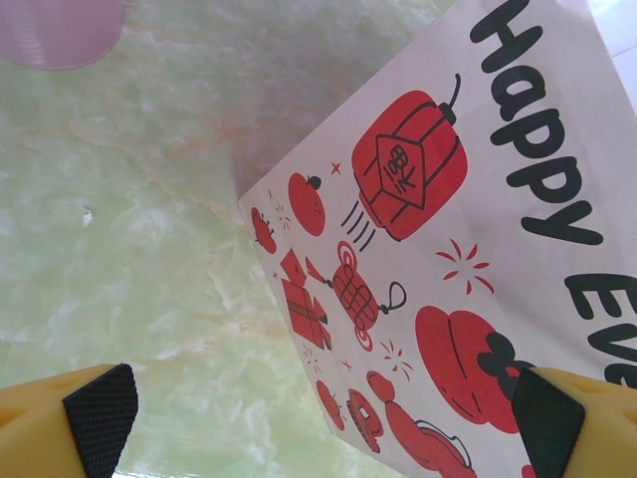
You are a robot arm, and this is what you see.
Which of point (348, 213) and point (170, 351) is at the front, depth-wise? Tell me briefly.
Pretty sure it's point (348, 213).
I need to know if point (132, 121) is closer than 20 cm to the camera.
nope
depth from camera for point (312, 164)
A rough figure will do. Tell me briefly.
It's roughly 21 cm from the lens.
Of point (138, 189) and point (523, 264), which sits deeper in the scene? Tell me briefly.
Point (138, 189), I'd say.
